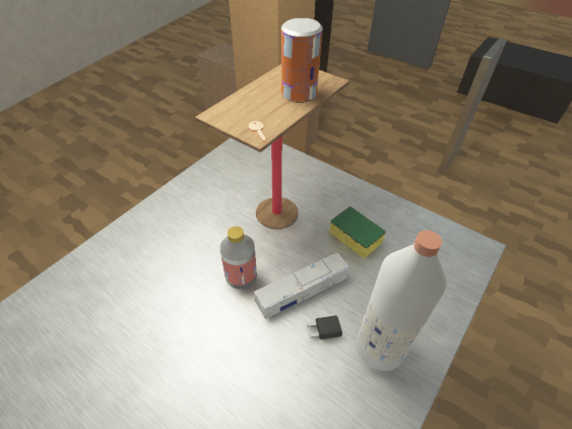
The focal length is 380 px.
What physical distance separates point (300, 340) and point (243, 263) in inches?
6.95

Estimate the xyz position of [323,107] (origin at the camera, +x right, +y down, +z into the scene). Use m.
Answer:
(0.264, -0.754, 2.729)

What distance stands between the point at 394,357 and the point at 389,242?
0.301 m

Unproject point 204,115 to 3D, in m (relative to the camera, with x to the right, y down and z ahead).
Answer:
(-0.141, -0.171, 0.663)

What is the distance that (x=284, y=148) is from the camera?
1.104 m

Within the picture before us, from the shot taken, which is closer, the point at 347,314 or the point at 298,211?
the point at 347,314

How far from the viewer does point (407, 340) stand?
0.591m

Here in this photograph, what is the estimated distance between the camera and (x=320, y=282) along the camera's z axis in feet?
2.481

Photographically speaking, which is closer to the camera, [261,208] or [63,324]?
[63,324]

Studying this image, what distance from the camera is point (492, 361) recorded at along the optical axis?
4.956ft

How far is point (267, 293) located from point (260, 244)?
6.14 inches

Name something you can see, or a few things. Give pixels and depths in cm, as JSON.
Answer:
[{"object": "can", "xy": [300, 59], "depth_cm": 63.1}, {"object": "sponge", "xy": [357, 232], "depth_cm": 84.1}, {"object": "box", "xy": [301, 285], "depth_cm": 75.0}, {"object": "bottle", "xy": [239, 258], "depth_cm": 71.4}]

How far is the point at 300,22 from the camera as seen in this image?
629 millimetres

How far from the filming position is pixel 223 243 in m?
0.730

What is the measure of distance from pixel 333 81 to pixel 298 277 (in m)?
0.385

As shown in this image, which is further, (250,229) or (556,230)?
(556,230)

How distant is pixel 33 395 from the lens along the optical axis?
2.086ft

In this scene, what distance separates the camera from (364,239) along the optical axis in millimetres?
828
